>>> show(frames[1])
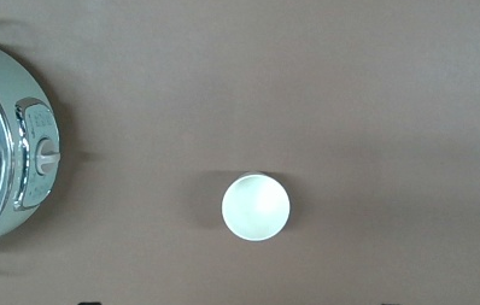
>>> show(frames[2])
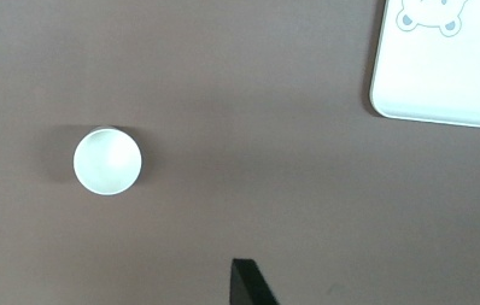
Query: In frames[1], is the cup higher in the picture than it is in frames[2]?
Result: no
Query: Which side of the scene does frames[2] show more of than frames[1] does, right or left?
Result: right
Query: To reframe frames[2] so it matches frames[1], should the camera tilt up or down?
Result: up
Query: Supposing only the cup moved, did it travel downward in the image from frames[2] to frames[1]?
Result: yes
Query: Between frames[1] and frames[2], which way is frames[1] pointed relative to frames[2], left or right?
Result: left
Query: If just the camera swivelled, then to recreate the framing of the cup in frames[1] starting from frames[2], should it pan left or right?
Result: left
